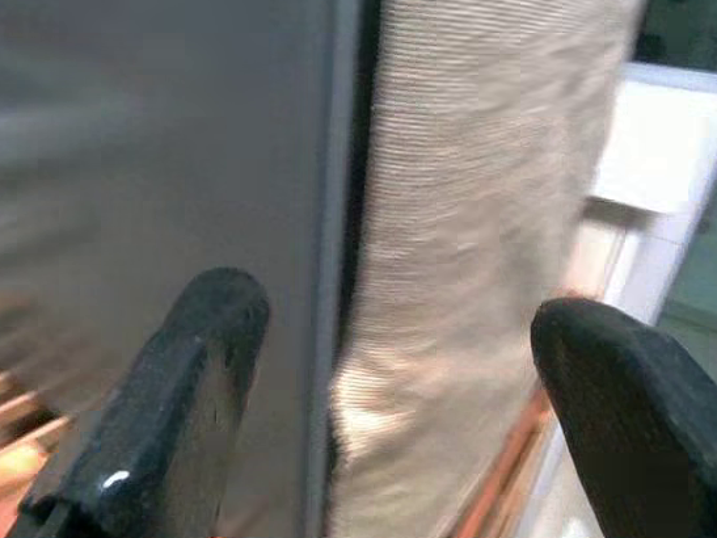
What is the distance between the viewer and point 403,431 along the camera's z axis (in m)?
0.218

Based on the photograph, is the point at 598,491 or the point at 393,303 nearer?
the point at 598,491

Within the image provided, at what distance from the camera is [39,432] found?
34.9 centimetres

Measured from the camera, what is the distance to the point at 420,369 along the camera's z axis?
0.211 meters

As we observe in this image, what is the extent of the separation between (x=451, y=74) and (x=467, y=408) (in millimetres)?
173

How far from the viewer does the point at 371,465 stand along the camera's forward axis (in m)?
0.215

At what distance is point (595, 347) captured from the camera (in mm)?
81

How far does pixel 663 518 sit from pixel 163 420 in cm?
6.0

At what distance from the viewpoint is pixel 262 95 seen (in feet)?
0.531

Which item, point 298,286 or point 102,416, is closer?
point 102,416

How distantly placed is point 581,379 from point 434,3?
4.14 inches

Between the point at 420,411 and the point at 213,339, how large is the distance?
0.528 ft

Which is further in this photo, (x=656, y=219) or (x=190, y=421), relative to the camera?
(x=656, y=219)

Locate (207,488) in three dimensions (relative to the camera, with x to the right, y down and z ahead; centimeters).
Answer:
(-2.0, 2.9, 7.0)

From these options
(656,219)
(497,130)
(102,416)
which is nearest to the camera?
(102,416)

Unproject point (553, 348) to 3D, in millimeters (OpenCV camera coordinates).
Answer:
(35, 14, 95)

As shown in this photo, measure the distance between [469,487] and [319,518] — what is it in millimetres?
126

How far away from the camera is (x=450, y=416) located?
0.251 metres

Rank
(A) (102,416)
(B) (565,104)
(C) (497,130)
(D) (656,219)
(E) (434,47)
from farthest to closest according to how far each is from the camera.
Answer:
(D) (656,219) > (B) (565,104) > (C) (497,130) > (E) (434,47) > (A) (102,416)

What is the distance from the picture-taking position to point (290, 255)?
183 millimetres

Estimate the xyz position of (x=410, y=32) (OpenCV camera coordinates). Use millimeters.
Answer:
(14, -63, 142)

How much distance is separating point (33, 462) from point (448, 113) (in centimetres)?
33.2

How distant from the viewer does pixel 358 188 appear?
16.3 centimetres
